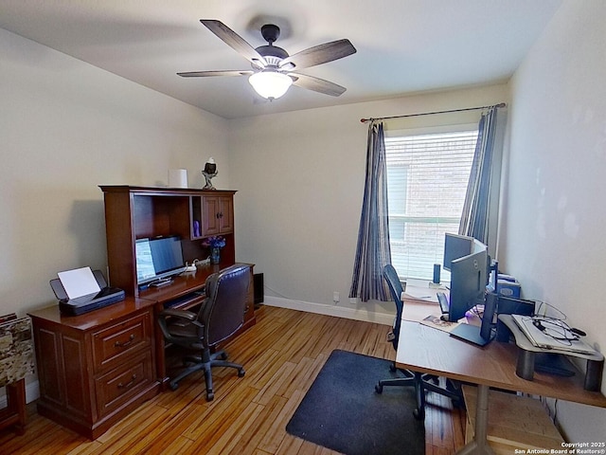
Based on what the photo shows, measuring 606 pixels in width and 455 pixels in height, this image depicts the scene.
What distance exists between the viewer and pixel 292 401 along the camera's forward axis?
7.30 ft

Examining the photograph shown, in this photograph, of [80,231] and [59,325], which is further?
[80,231]

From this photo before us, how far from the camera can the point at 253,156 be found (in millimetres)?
4113

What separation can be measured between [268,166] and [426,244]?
7.43 ft

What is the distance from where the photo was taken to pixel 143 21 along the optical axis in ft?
6.15

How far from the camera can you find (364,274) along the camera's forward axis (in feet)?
11.5

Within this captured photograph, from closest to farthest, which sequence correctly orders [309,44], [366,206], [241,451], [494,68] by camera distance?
[241,451], [309,44], [494,68], [366,206]

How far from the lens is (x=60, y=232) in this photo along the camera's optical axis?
2.35 m

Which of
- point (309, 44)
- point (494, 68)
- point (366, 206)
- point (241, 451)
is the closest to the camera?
point (241, 451)

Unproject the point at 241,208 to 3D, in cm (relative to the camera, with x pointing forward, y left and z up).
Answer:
(427, 89, 28)

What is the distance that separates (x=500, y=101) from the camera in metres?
2.92

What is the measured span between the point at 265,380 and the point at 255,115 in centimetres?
324

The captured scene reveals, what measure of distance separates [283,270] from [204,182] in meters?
1.60

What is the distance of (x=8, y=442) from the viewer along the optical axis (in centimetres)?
185

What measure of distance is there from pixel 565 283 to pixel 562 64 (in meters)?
1.22

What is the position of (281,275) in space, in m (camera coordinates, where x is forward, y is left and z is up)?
(4.11, 0.30, -0.67)

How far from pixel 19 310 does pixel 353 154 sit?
11.1 ft

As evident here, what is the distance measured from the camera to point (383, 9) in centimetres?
178

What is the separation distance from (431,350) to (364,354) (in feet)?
5.01

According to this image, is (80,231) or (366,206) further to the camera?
(366,206)

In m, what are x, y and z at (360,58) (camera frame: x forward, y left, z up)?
(2.38, -0.47, 1.38)

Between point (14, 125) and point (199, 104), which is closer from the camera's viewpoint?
point (14, 125)

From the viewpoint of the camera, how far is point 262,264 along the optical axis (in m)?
4.21
